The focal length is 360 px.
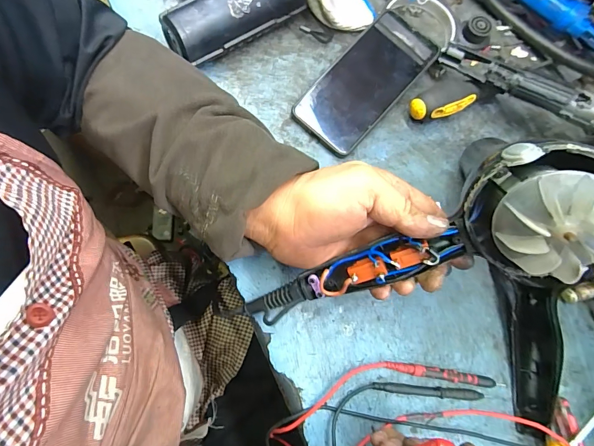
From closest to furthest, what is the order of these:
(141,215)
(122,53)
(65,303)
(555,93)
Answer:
(65,303), (122,53), (555,93), (141,215)

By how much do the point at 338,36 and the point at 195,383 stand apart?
45.0 cm

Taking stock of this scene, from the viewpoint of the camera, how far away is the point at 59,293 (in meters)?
0.22

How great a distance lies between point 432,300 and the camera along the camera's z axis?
36.5cm

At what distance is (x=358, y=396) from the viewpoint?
0.33m

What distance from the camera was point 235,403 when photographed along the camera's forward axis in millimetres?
475

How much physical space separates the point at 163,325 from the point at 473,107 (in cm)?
41.3

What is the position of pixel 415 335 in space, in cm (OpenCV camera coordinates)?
(10.9, 10.6, 35.5)

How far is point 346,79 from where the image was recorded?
381 millimetres

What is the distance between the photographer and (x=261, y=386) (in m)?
0.47

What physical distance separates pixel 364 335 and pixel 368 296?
0.118ft

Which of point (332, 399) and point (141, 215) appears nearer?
point (332, 399)

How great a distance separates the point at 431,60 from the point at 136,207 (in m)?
0.96

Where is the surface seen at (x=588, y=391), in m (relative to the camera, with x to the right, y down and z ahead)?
(0.265, 0.155, 0.372)

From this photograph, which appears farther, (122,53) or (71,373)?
(122,53)

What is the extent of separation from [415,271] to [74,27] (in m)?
0.32

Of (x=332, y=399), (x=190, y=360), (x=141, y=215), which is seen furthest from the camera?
(x=141, y=215)

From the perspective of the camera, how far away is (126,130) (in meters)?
0.27

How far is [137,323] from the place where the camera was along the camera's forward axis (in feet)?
1.09

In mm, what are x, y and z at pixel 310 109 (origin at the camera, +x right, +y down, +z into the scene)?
(12, -118, 376)

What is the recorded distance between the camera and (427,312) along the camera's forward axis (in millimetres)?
362

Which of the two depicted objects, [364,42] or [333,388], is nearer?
[333,388]

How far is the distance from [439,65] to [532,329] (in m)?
0.29
